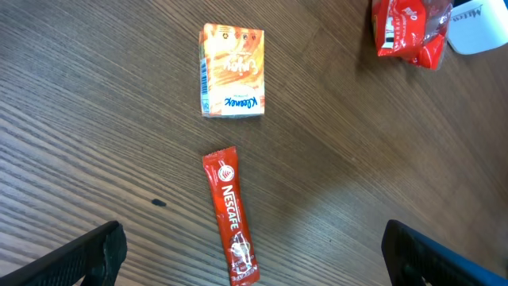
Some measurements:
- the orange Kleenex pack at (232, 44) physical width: 55 millimeters
